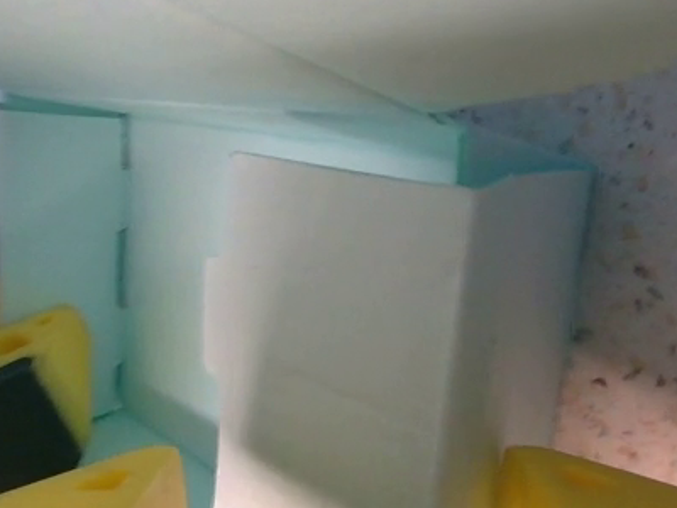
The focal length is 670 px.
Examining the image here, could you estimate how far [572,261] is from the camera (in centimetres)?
10.9

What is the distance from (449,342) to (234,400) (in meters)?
0.040

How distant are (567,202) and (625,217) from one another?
0.014m

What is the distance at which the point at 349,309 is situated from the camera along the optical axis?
8.6 centimetres

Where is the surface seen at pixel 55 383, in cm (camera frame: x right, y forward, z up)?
(-7.4, 17.3, -3.4)

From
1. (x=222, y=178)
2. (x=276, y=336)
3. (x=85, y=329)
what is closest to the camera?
(x=276, y=336)

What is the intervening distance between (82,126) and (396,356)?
0.476ft

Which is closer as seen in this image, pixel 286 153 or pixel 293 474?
pixel 293 474

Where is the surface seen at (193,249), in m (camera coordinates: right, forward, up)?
(-0.041, 0.190, 0.001)

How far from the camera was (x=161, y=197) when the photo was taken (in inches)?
7.79

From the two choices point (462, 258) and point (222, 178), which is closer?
point (462, 258)

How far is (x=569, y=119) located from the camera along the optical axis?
0.111 m

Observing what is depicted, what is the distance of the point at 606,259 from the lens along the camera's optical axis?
110mm

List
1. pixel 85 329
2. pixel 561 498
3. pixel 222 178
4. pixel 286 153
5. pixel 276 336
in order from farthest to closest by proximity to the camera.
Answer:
pixel 85 329 → pixel 222 178 → pixel 286 153 → pixel 276 336 → pixel 561 498

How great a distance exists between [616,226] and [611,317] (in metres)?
0.015

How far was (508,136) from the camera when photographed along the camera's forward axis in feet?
0.384

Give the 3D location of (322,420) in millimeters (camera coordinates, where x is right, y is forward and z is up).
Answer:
(-2, 91, -23)

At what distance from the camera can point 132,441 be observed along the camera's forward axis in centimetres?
20.8

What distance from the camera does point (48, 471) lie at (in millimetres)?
175

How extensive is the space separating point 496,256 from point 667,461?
53 millimetres

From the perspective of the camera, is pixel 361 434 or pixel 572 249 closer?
pixel 361 434

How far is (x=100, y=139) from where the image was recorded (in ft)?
0.646
